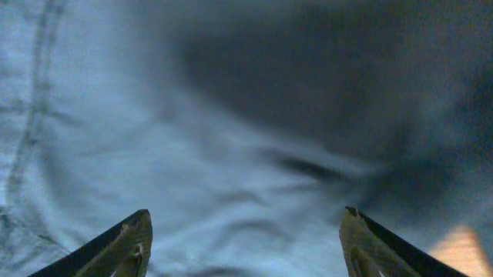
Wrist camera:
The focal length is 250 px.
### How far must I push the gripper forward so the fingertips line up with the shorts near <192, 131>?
around 2.6 inches

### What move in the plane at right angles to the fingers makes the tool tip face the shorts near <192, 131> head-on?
left 1.2 inches and up 0.5 inches

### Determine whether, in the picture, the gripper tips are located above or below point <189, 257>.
above

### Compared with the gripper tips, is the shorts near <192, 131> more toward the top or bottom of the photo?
top

